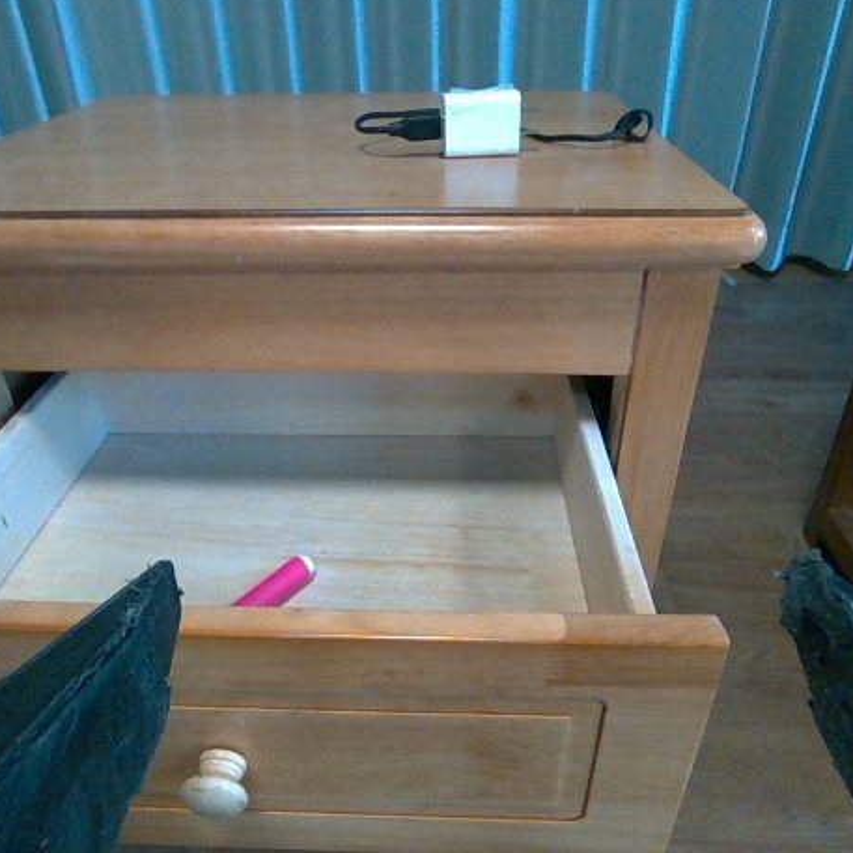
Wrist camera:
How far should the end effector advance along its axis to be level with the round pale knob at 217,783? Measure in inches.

approx. 3.7 in

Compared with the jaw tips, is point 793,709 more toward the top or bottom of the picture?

bottom

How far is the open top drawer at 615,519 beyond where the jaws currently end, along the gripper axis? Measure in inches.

approx. 8.2 in

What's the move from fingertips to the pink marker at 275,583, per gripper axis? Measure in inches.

left: 3.3 in, down: 8.4 in and forward: 9.1 in

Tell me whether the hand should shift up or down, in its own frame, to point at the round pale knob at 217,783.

down

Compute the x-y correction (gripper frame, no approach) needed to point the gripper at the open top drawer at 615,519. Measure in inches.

right: 3.5 in and down: 6.0 in

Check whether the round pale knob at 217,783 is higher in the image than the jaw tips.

no

